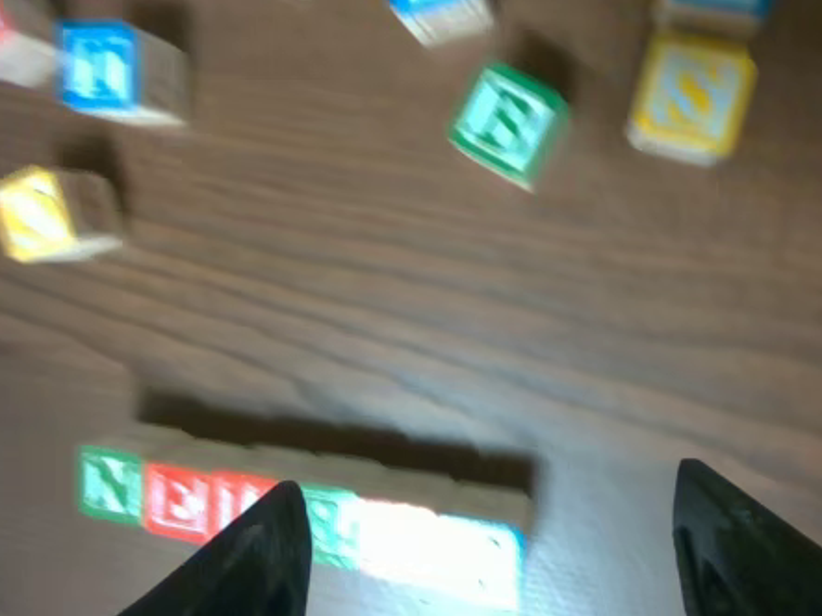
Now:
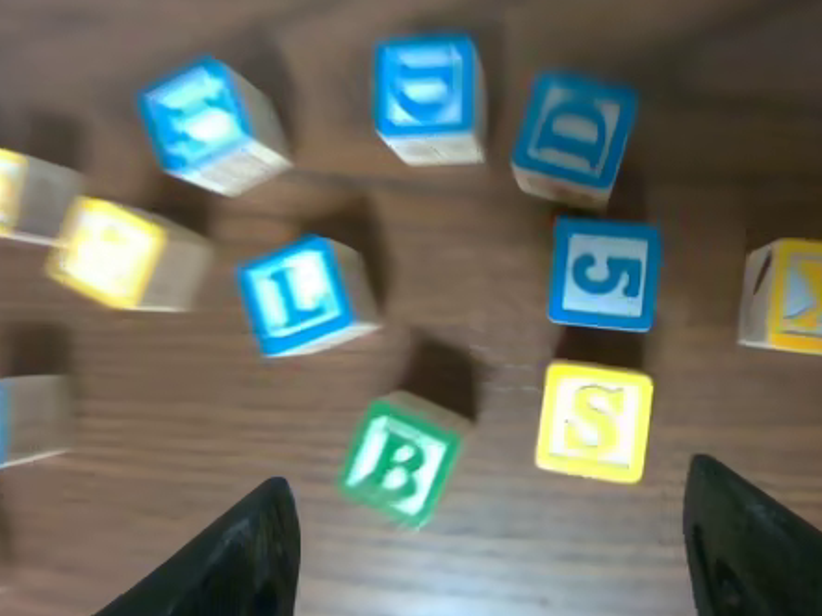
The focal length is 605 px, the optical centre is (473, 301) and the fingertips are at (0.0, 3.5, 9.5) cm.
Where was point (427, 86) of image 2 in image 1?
out of view
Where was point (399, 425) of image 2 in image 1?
[512, 85]
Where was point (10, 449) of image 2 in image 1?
[142, 101]
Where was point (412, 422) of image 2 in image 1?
[524, 84]
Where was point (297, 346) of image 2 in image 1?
[426, 10]
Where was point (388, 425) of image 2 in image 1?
[502, 85]
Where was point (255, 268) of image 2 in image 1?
out of view
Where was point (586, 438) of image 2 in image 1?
[683, 111]
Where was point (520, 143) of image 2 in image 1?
out of view
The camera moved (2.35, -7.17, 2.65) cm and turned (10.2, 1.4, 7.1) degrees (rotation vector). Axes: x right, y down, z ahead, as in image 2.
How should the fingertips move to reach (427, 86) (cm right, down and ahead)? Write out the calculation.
Same point in image 1: out of view, so can't triangulate
Depth by eye ≈ 18.4 cm
Right of the camera = (x − centre x) × depth ÷ focal length = (427 − 473) × 18.4 ÷ 605 = -1.4 cm
Down from the camera = (y − centre y) × depth ÷ focal length = (86 − 301) × 18.4 ÷ 605 = -6.5 cm
From the fingertips = (right, down, depth) − fingertips = (-1.4, -6.5, 18.4) − (0.0, 3.5, 9.5) = (-1.4, -10.0, 8.9) cm
Between the fingers? no
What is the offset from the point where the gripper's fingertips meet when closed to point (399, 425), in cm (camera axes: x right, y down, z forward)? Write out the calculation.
Same point in image 1: (512, 85)
Lens distortion: small
With the camera's turn undone = (512, 85) rotated by (-10.2, -1.4, -7.1) degrees = (476, 198)
Parallax in y = 198 − 425 = -227 px
Pixels from centre = 198 − 301 = -103 px
Depth = (focal length × move down − pixels from centre × move ahead) ÷ parallax = (605 × (-7.17) − (-103) × 2.65) ÷ (-227) = (-4337.85 − (-272.95)) ÷ (-227) = -4064.9 ÷ (-227) = 17.9 cm
Right of the camera = (x − centre x) × depth ÷ focal length = (399 − 473) × 17.9 ÷ 605 = -2.2 cm
Down from the camera = (y − centre y) × depth ÷ focal length = (425 − 301) × 17.9 ÷ 605 = 3.7 cm
From the fingertips = (right, down, depth) − fingertips = (-2.2, 3.7, 17.9) − (0.0, 3.5, 9.5) = (-2.2, 0.2, 8.4) cm
Between the fingers? no
